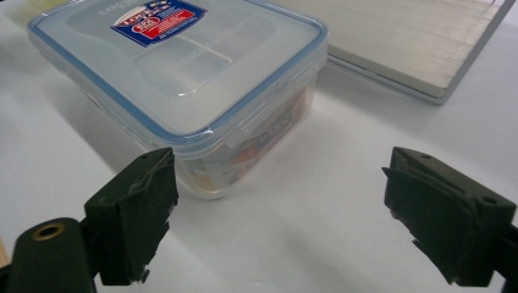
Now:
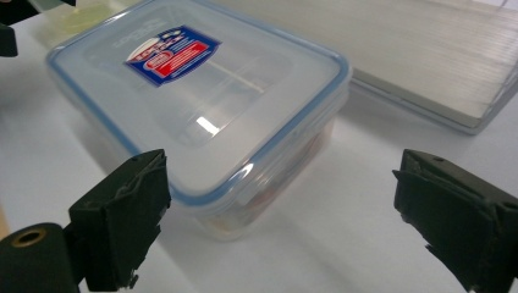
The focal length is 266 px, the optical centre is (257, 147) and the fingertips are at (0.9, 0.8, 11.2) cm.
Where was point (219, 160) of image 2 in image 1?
[205, 107]
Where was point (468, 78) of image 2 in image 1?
[435, 55]
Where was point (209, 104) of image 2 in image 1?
[196, 60]
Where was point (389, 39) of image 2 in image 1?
[365, 23]
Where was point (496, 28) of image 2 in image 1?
[459, 15]
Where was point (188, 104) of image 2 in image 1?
[175, 61]
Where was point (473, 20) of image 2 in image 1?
[439, 8]
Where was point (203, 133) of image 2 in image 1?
[190, 85]
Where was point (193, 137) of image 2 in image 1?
[180, 88]
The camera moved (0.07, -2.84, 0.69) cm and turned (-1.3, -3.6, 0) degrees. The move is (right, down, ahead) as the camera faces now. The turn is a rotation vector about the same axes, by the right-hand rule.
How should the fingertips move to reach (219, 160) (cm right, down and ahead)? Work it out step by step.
In image 1: (205, 107)
Lens distortion: small
With the camera's turn undone = (205, 107) rotated by (1.3, 3.6, 0) degrees = (222, 101)
Disparity in y = 101 - 160 = -59 px
Pixels from centre = 101 - 147 = -46 px
Depth = (focal length * move down - pixels from centre * move ahead) / disparity = (266 * (-2.84) - (-46) * 0.69) / (-59) = (-755.44 - (-31.74)) / (-59) = -723.7 / (-59) = 12.3 cm
Right of the camera = (x - centre x) * depth / focal length = (219 - 257) * 12.3 / 266 = -1.8 cm
Down from the camera = (y - centre y) * depth / focal length = (160 - 147) * 12.3 / 266 = 0.6 cm
From the fingertips = (right, down, depth) - fingertips = (-1.8, 0.6, 12.3) - (0.9, 0.8, 11.2) = (-2.7, -0.2, 1.1) cm
Between the fingers? maybe
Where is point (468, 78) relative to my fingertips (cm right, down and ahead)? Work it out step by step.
In image 1: (435, 55)
Lens distortion: small
With the camera's turn undone = (435, 55) rotated by (1.3, 3.6, 0) degrees = (462, 44)
Disparity in y = 44 - 78 = -34 px
Pixels from centre = 44 - 147 = -103 px
Depth = (focal length * move down - pixels from centre * move ahead) / disparity = (266 * (-2.84) - (-103) * 0.69) / (-34) = (-755.44 - (-71.07)) / (-34) = -684.37 / (-34) = 20.1 cm
Right of the camera: about 16.1 cm
Down from the camera: about -5.2 cm
From the fingertips = (right, down, depth) - fingertips = (16.1, -5.2, 20.1) - (0.9, 0.8, 11.2) = (15.2, -6.0, 8.9) cm
Between the fingers? no
